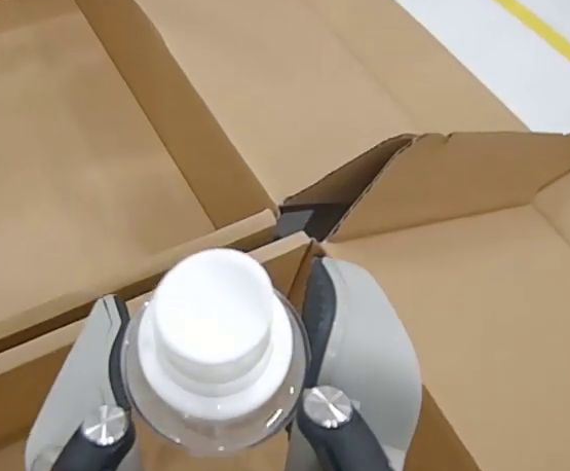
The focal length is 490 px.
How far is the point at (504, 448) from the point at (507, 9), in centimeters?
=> Approximately 193.2 cm.
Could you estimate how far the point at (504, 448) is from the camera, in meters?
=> It's roughly 0.190 m from the lens.
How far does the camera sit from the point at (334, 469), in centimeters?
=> 7.7 cm or so.
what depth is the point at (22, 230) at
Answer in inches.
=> About 10.9 in from the camera.
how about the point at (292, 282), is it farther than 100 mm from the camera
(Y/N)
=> Y
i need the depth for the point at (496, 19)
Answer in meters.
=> It's roughly 1.738 m from the lens.
